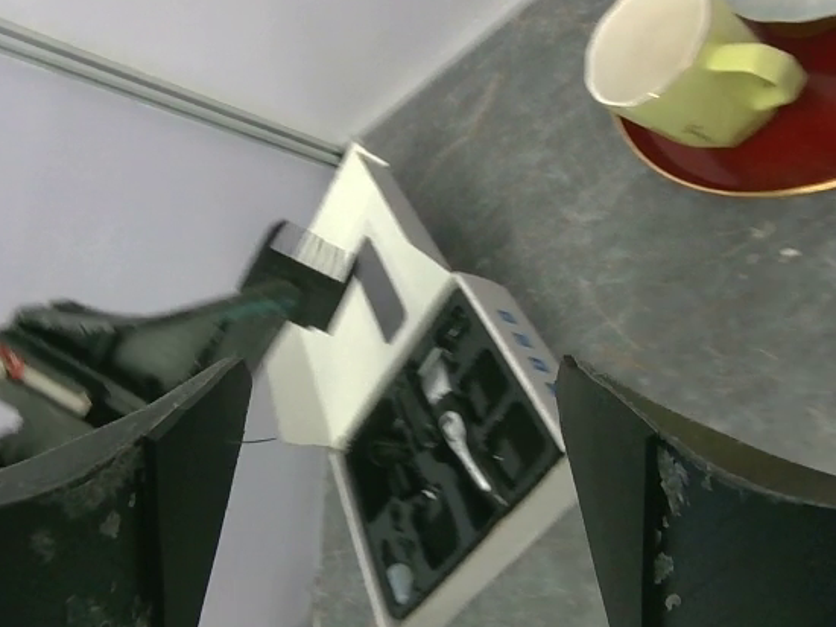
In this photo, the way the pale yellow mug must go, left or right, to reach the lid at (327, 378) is left.
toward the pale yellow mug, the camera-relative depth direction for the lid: closer
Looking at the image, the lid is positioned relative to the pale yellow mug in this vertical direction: down.
